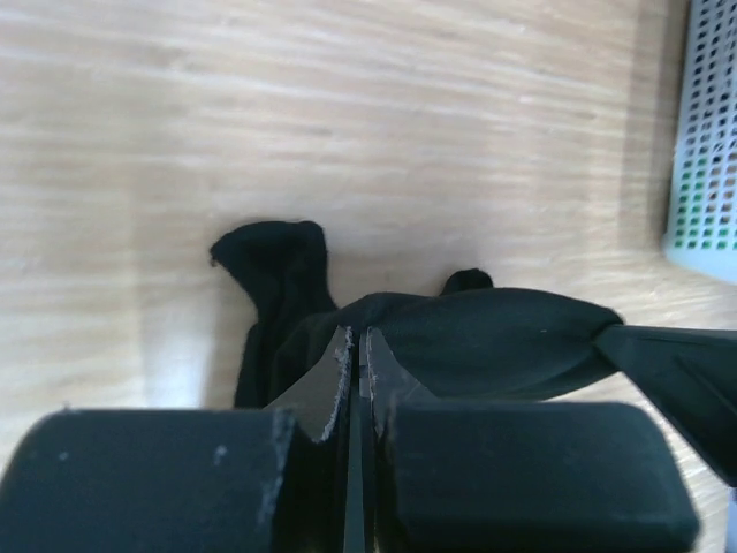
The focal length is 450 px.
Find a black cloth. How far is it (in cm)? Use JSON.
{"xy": [479, 340], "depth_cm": 20.8}
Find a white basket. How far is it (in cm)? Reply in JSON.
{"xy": [699, 242], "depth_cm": 39.2}
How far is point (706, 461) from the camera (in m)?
0.197
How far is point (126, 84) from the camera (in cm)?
22.7
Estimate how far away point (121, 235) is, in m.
0.233
